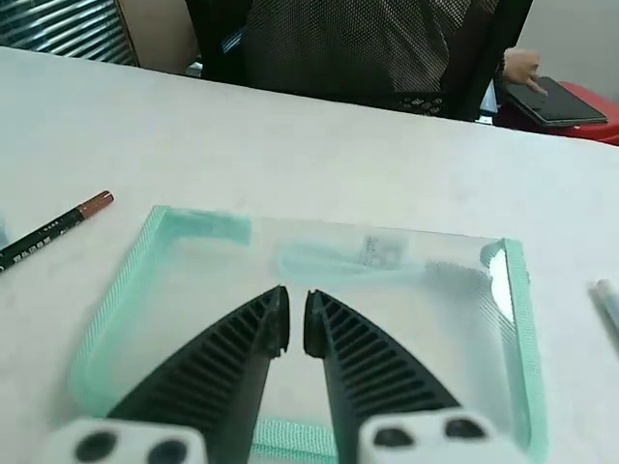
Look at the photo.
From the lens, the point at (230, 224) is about two hundred eighty-nine millimetres away.
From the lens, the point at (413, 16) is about five hundred seventy-nine millimetres away.
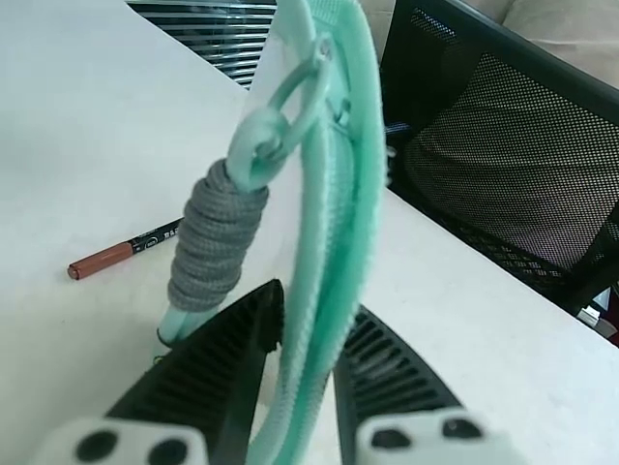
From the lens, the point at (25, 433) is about one hundred ninety-one millimetres away.
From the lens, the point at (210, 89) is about four hundred seven millimetres away.
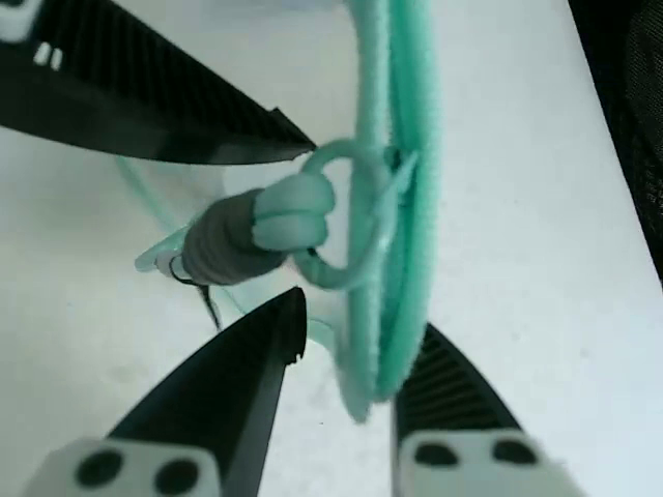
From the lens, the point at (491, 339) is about three hundred eighteen millimetres away.
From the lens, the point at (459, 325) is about three hundred nine millimetres away.
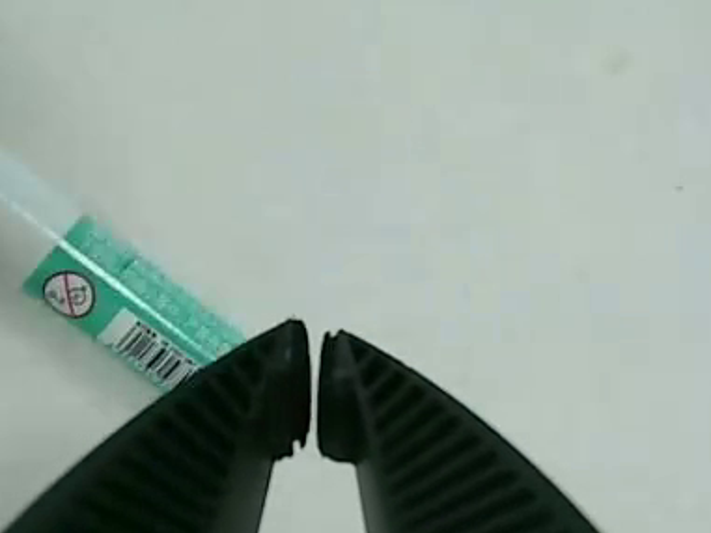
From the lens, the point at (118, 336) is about one hundred ninety-nine millimetres away.
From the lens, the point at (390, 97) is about two hundred twenty-one millimetres away.
